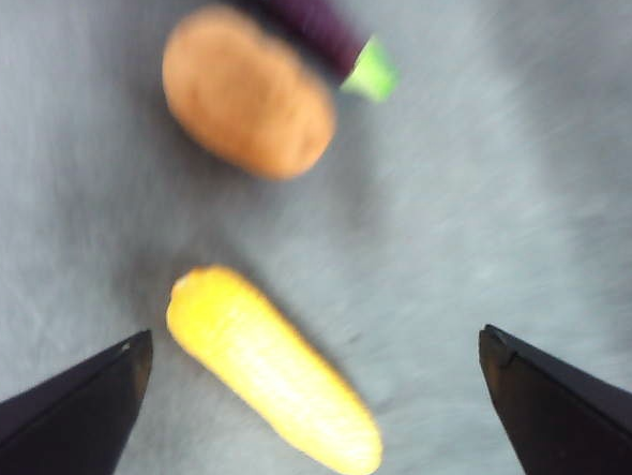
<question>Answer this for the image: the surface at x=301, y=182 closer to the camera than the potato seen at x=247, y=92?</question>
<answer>No.</answer>
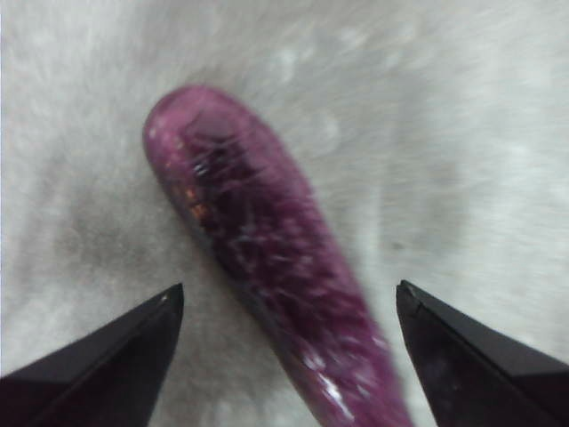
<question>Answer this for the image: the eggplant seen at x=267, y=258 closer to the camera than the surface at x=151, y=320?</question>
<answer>No.</answer>
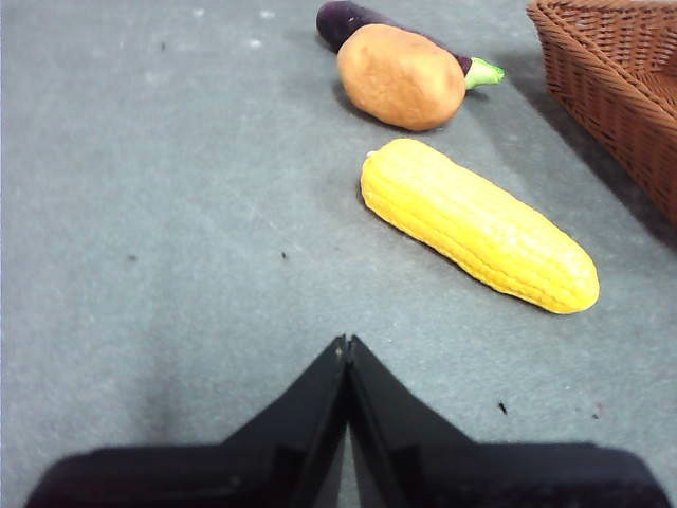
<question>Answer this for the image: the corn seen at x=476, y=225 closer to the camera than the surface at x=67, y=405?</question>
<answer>No.</answer>
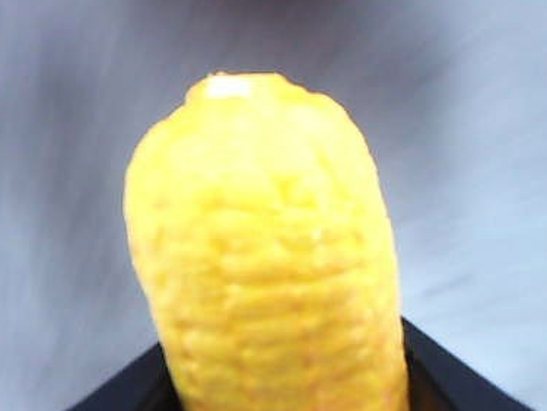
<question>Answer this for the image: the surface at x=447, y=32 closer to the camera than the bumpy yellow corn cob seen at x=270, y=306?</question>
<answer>No.</answer>
